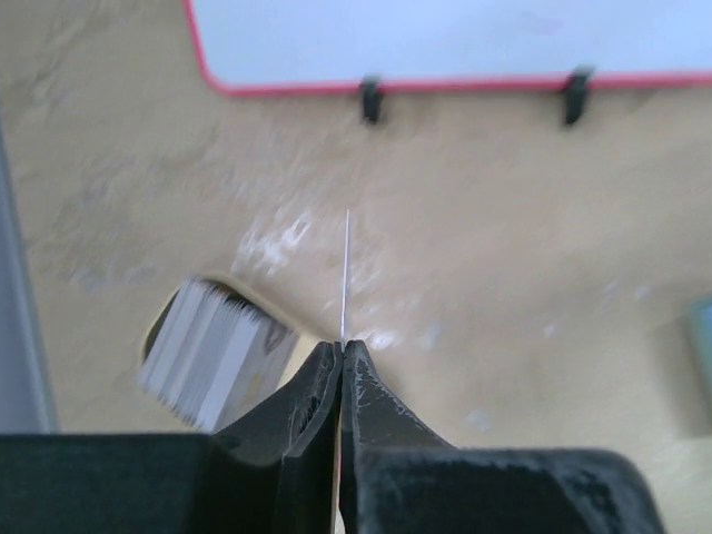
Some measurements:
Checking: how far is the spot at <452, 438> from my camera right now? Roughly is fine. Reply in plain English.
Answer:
About 35 centimetres from the camera.
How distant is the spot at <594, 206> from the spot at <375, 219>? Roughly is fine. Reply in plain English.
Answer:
roughly 17 centimetres
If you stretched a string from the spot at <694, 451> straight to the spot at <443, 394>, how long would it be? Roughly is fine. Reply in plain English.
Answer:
The distance is about 17 centimetres.
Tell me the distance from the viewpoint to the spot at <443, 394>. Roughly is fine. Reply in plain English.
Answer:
Its depth is about 35 centimetres.
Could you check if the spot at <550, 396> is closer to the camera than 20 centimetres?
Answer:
Nope
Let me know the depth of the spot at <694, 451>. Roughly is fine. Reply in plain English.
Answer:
I'd say 32 centimetres.
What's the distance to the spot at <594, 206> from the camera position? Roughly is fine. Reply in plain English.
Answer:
35 centimetres or so.
